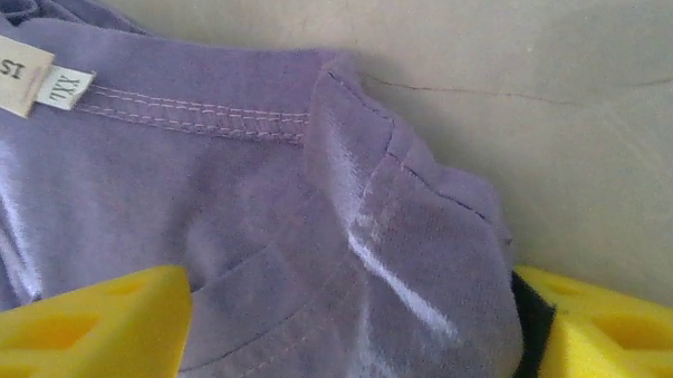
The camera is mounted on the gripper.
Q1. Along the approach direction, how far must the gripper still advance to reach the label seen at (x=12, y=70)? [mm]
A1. 43

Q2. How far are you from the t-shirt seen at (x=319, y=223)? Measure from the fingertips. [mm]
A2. 16

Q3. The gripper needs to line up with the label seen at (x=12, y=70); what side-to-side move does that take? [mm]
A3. 89 to the left

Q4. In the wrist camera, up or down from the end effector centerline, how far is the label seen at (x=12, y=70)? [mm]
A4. 34 up

